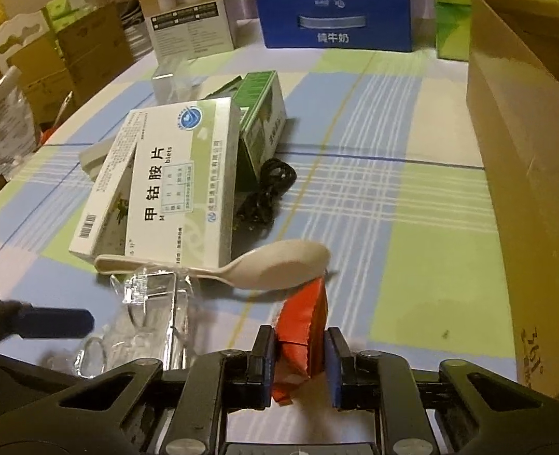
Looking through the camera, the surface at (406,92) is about 40 cm away.
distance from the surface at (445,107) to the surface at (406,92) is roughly 5 cm
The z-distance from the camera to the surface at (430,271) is 23 cm.
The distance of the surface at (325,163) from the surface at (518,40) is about 19 cm.
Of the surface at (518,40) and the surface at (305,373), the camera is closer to the surface at (305,373).
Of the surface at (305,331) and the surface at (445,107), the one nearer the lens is the surface at (305,331).
